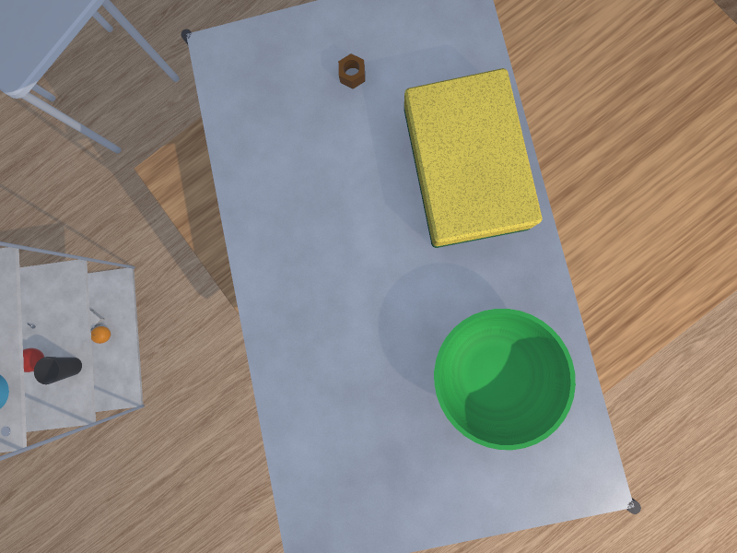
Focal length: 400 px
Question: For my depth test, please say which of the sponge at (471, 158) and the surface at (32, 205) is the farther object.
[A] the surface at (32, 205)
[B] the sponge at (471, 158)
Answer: A

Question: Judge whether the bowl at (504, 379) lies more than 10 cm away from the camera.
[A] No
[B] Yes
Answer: B

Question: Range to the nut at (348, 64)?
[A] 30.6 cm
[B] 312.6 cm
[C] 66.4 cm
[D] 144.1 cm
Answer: A

